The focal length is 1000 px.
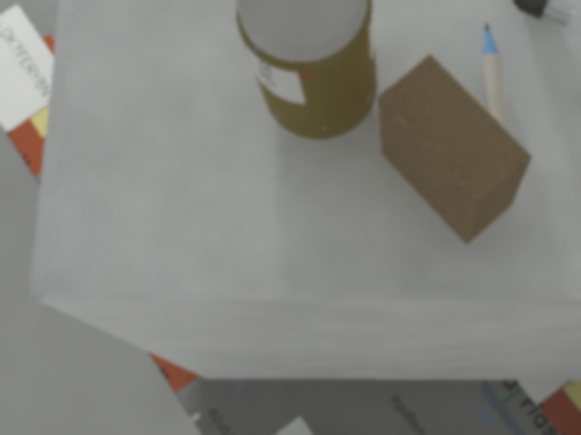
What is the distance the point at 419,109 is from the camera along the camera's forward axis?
0.458m

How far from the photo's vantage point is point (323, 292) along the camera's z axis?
535 mm

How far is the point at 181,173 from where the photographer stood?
1.837 feet

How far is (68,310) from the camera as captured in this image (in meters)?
0.589

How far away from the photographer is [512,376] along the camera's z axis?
0.956 m
